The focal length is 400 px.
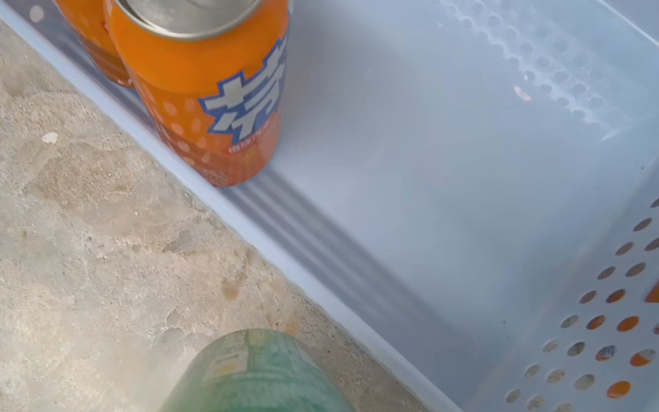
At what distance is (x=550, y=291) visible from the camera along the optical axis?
0.245 metres

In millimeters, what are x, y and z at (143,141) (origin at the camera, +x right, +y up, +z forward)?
(-72, 23, 149)

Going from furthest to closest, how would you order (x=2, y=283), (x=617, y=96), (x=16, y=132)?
1. (x=617, y=96)
2. (x=16, y=132)
3. (x=2, y=283)

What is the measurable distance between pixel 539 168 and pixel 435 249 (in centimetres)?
7.4

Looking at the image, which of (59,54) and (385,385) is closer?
(59,54)

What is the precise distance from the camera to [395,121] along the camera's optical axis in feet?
0.845

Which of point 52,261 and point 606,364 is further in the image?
point 52,261

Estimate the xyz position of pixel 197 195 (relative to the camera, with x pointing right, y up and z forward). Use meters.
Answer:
(-0.050, 0.003, 0.148)

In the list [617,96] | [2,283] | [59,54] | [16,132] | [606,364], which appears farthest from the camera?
[617,96]

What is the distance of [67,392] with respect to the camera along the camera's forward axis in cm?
19.4

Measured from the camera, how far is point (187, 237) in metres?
0.225

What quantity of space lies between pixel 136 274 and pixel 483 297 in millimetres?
196

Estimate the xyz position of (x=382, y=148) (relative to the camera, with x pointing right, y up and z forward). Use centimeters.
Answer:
(2.7, 2.9, 25.2)

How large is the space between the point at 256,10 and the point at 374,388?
0.180 meters

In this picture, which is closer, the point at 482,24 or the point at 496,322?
the point at 496,322

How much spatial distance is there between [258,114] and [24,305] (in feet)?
0.563

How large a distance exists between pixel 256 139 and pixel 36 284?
152 mm

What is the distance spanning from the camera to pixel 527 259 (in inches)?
9.77

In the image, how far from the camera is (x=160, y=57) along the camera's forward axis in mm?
132

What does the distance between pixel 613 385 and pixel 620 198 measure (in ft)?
0.413

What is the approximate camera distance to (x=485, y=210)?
0.827 feet

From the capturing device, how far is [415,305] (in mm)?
232

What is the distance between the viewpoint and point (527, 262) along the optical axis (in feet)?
0.813
